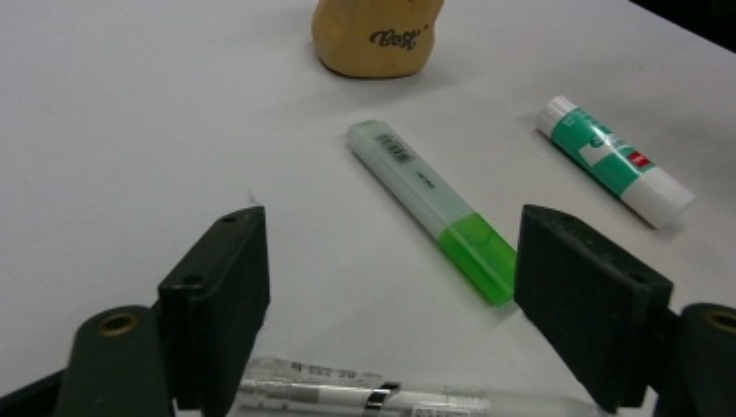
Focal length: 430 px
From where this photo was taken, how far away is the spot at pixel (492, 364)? 16.9 cm, roughly.
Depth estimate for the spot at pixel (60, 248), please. Roughly 16.4 cm.
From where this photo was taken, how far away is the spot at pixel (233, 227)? 8.8 cm or so.
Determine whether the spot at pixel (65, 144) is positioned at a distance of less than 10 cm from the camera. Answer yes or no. No.
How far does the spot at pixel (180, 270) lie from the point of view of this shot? It's about 7.2 cm away.
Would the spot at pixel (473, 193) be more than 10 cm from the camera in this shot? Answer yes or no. Yes.
